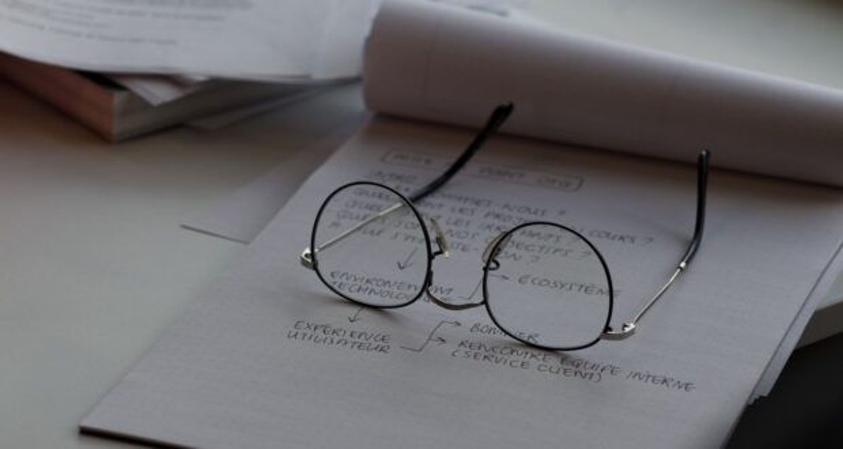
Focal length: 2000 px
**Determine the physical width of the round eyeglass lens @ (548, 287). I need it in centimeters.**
4.9 cm

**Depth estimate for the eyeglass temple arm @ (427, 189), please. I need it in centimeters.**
89.7 cm

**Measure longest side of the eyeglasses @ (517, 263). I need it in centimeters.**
14.5 cm

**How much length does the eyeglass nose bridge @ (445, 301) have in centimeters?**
2.3 cm

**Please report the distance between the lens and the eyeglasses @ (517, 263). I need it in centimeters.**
82.4 cm

